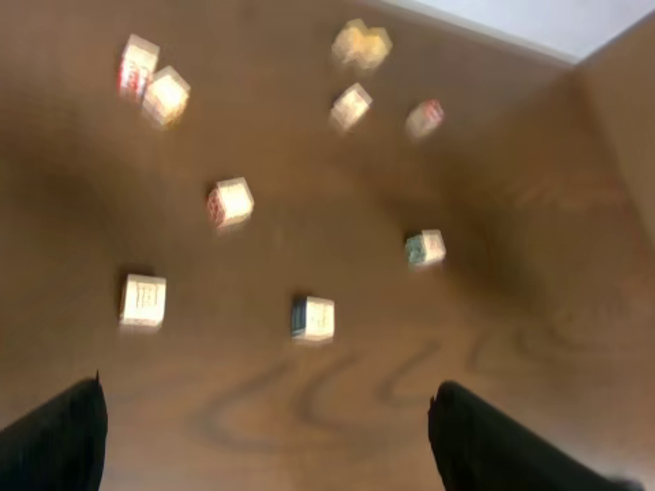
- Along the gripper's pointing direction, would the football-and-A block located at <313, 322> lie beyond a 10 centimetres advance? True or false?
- true
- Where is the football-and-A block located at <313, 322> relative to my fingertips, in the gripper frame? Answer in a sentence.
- The fingertips will meet the football-and-A block located at <313, 322> after a gripper-frame move of 4.1 centimetres to the right, 17.5 centimetres down and 27.2 centimetres forward.
